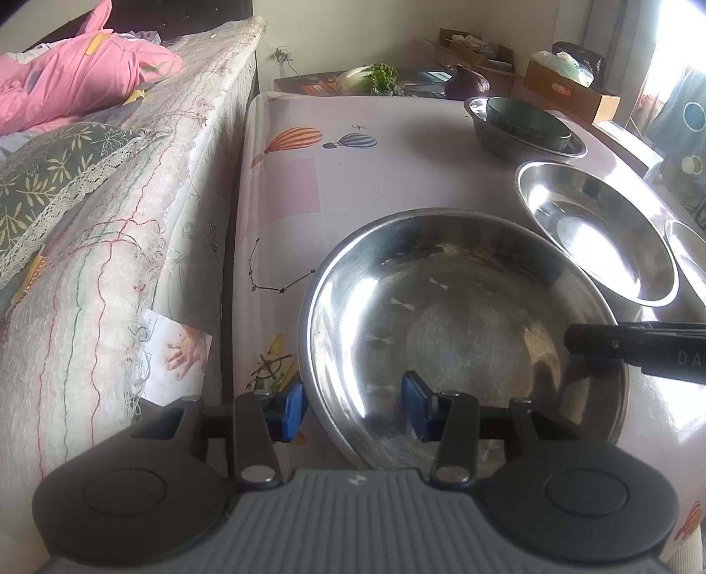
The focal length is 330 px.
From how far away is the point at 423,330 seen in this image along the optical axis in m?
0.182

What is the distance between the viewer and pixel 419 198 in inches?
11.23

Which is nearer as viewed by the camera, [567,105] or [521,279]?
[521,279]

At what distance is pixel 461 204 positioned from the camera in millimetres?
285

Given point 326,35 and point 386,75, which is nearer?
point 386,75

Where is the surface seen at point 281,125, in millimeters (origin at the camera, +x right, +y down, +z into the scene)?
(-99, -233, 384)

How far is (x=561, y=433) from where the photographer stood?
0.236 ft

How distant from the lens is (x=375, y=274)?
0.615 feet

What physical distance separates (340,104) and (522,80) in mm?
1427

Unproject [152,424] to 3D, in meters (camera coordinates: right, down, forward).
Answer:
(-0.057, 0.035, 0.075)

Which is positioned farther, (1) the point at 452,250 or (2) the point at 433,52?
(2) the point at 433,52

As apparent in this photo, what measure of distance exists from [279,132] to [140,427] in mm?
391

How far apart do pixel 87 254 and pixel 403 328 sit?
0.185 metres

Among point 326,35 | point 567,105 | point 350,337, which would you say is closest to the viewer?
point 350,337

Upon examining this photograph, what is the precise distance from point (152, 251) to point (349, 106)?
1.235 feet

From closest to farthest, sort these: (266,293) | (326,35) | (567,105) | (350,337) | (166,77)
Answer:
(350,337), (266,293), (166,77), (567,105), (326,35)

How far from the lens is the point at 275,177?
310mm

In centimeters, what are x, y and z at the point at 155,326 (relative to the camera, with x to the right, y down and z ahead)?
(-12.7, 1.6, 18.0)

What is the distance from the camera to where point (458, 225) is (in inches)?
7.62

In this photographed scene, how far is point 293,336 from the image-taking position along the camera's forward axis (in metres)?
0.198

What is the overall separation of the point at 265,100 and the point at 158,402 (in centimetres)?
53.7

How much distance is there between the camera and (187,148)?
0.270m

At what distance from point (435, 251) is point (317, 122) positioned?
28.9cm
